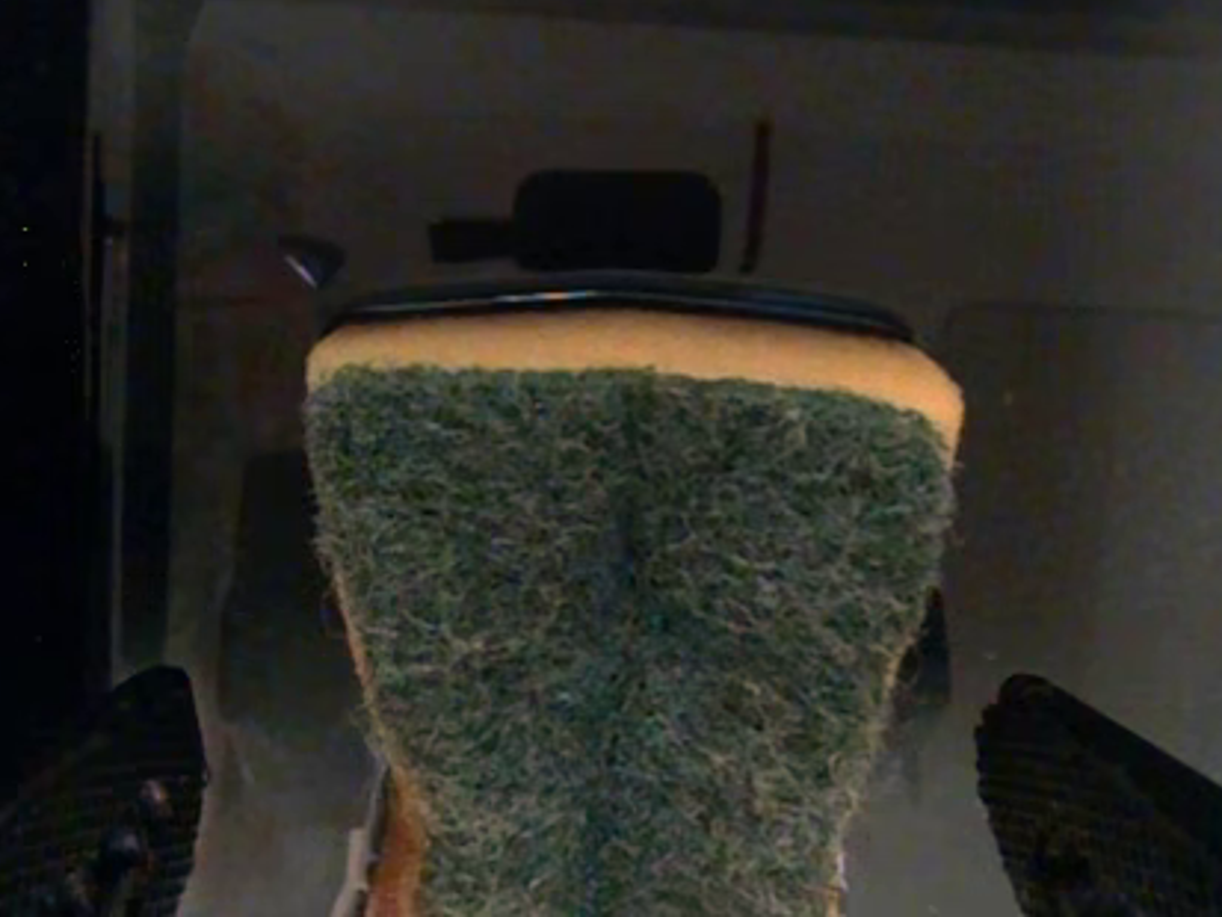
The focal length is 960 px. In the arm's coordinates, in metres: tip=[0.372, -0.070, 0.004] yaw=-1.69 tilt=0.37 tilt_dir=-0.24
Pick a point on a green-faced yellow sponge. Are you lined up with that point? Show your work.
Green-faced yellow sponge: at (631, 590)
Spot straight below the gripper: (583, 725)
Error right in the image: about 0.003 m
Error up in the image: about 0.017 m
Image right, in the arm's axes = (cos(yaw), sin(yaw)) = (cos(-1.69), sin(-1.69)) = (-0.119, -0.993)
Image up, in the arm's axes = (-sin(yaw), cos(yaw)) = (0.993, -0.119)
Move = error right * image right + error up * image up = 0.003 * (-0.119, -0.993) + 0.017 * (0.993, -0.119) = (0.017, -0.005) m
Goal = tip + move = (0.372, -0.070) + (0.017, -0.005) = (0.389, -0.075) m
Length of the move = sqrt(0.017^2 + (-0.005)^2) = 0.018 m
Lined up (within 0.02 m)? 0.018 < 0.02, so yes
